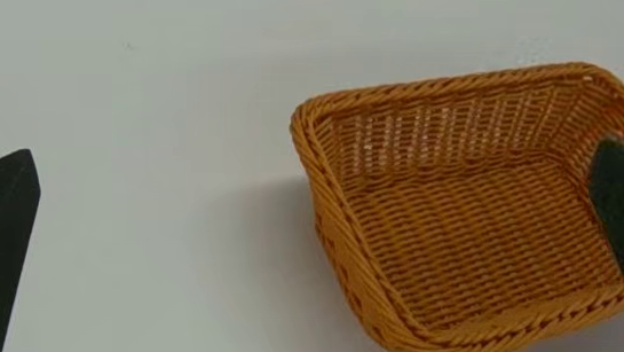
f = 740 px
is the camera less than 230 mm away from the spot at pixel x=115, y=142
no
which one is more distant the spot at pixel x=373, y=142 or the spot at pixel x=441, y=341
the spot at pixel x=373, y=142
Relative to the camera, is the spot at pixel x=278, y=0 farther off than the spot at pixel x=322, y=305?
yes
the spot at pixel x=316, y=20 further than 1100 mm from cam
no
